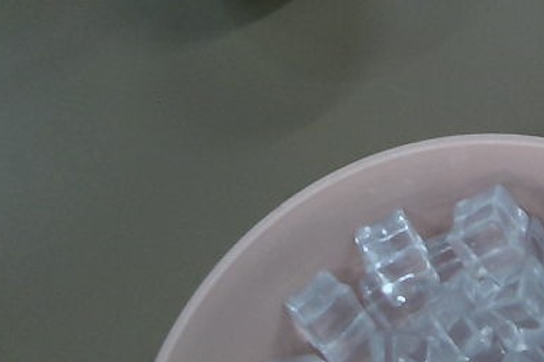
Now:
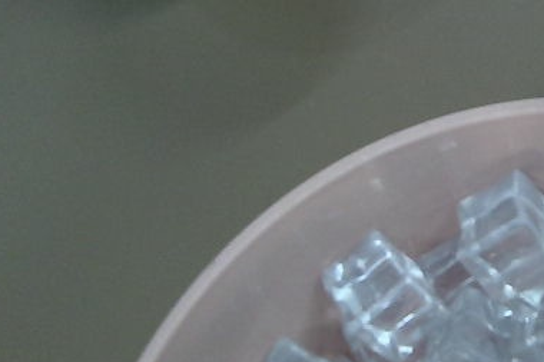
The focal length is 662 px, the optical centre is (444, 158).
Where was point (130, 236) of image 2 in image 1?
[177, 213]
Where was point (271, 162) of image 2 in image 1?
[292, 163]
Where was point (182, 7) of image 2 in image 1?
[233, 37]
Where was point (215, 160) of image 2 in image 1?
[248, 159]
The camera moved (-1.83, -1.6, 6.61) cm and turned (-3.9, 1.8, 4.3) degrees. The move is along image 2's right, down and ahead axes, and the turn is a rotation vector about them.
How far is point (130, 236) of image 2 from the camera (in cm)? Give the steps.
In image 1: (177, 213)
Lens distortion: small
Corrected for the turn = (177, 213) rotated by (3.9, -1.8, -4.3) degrees = (157, 189)
Shift in y = 189 - 236 = -47 px
Pixels from centre = 189 - 158 = 31 px
Depth = (focal length · move down - pixels from centre · move ahead) / shift = (662 · (-1.6) - 31 · 6.61) / (-47) = (-1059.2 - 204.91) / (-47) = -1264.11 / (-47) = 26.9 cm
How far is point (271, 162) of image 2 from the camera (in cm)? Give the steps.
In image 1: (292, 163)
Lens distortion: small
Corrected for the turn = (292, 163) rotated by (3.9, -1.8, -4.3) degrees = (269, 130)
Shift in y = 130 - 162 = -32 px
Pixels from centre = 130 - 158 = -28 px
Depth = (focal length · move down - pixels from centre · move ahead) / shift = (662 · (-1.6) - (-28) · 6.61) / (-32) = (-1059.2 - (-185.08)) / (-32) = -874.12 / (-32) = 27.3 cm
